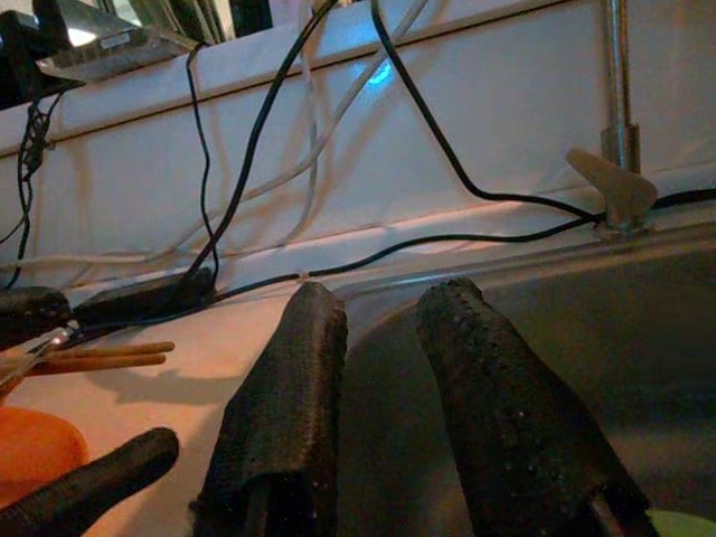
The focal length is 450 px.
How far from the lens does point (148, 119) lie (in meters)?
0.427

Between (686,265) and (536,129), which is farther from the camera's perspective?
(536,129)

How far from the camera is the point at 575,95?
0.372m

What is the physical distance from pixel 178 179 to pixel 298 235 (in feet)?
0.422

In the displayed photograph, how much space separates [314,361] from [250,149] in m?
0.318

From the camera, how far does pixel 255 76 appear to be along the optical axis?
0.393m

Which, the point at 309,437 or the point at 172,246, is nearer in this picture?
the point at 309,437

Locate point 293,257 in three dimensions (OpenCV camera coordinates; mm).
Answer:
(-65, -5, 455)

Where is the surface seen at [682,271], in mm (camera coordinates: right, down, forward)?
(235, 6, 323)

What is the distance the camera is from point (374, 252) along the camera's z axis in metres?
0.443

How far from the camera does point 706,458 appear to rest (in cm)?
33.4

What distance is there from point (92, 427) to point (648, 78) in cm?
48.4

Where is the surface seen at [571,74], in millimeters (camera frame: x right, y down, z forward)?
(176, -156, 368)

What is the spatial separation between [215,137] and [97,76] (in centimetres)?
11.7

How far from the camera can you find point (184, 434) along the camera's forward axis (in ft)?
0.780

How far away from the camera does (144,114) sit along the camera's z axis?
42.5 cm

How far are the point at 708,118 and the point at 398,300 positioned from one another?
0.306 meters

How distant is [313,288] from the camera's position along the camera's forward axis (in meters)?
0.103

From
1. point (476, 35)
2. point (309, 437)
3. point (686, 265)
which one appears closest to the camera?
point (309, 437)

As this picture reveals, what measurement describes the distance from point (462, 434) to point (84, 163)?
0.497 m

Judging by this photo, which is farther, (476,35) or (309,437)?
(476,35)

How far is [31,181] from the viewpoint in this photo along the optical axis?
471 millimetres

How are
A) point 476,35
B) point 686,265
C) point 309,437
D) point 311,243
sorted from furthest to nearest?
point 311,243 > point 476,35 > point 686,265 > point 309,437
